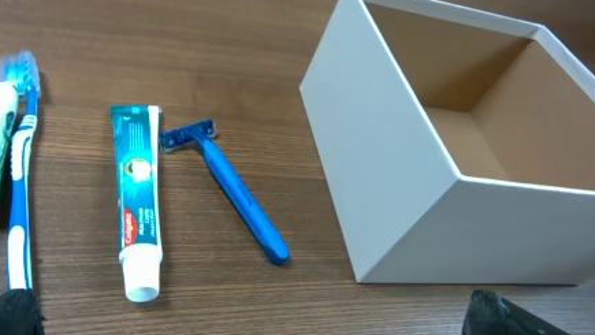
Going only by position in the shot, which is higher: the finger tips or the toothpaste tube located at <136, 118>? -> the toothpaste tube located at <136, 118>
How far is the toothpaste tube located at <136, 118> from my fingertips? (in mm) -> 217 mm
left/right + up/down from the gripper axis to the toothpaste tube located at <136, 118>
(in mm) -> left 77 mm and down 34 mm
